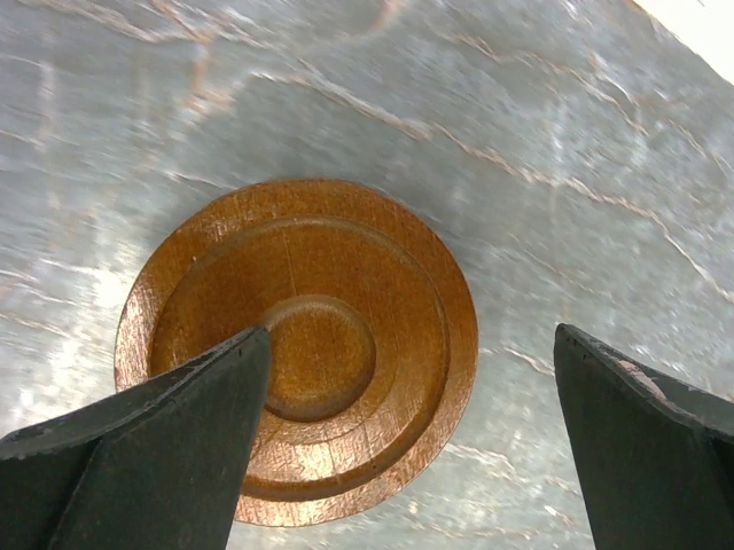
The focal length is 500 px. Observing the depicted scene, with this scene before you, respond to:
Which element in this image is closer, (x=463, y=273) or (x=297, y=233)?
(x=297, y=233)

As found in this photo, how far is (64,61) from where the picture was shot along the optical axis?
0.140 meters

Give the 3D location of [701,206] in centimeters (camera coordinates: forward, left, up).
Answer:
(19.0, -13.7, 2.8)

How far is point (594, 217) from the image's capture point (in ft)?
0.591

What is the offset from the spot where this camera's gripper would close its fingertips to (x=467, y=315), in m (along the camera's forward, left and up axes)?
(0.011, -0.020, 0.006)

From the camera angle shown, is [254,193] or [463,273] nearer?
[254,193]

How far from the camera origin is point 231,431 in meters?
0.121

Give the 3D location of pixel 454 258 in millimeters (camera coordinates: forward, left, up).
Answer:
(171, -31, 6)

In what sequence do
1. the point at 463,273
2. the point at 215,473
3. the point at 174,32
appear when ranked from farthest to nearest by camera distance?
the point at 463,273
the point at 174,32
the point at 215,473

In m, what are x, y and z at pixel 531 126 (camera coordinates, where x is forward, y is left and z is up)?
(0.170, -0.058, 0.052)

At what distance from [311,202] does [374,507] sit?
110 millimetres

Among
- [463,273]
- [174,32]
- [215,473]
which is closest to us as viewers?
[215,473]

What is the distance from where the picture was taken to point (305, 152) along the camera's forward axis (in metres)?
0.156

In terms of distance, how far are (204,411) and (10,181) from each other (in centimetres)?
8.8

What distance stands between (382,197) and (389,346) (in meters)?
0.047

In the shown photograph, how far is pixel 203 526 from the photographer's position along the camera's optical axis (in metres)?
0.106

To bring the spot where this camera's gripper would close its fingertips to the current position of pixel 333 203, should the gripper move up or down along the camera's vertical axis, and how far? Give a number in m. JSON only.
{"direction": "up", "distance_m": 0.040}

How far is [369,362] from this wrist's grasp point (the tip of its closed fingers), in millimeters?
17

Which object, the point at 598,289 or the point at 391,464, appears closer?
the point at 391,464

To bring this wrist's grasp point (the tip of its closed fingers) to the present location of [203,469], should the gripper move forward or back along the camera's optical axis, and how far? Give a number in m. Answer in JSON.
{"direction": "back", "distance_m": 0.042}

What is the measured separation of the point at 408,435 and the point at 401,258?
0.192 feet

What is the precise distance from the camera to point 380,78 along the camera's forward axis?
157mm

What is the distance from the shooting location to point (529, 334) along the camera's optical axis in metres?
0.181

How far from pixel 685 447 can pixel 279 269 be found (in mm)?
111

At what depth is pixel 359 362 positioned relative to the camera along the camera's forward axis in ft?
0.515

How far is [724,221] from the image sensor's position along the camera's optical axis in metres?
0.194

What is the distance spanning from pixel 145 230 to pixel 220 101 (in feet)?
0.143
